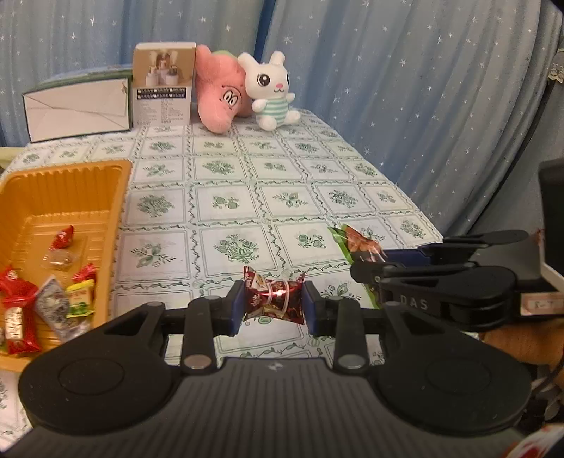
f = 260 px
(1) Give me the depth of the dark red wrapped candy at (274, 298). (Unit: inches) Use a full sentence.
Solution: From where the picture was taken, the dark red wrapped candy at (274, 298) is about 5.7 in away.
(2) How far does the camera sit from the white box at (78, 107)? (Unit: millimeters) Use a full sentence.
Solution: Along the camera's viewing axis, the white box at (78, 107) is 400 mm out.
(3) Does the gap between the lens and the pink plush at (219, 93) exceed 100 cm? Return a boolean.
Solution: false
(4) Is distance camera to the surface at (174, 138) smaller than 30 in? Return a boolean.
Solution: true
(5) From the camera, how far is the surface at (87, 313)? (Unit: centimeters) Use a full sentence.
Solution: Looking through the camera, the surface at (87, 313) is about 17.8 cm away.
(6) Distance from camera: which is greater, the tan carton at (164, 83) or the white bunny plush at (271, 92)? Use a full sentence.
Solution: Looking at the tan carton at (164, 83) and the white bunny plush at (271, 92), the one further back is the white bunny plush.
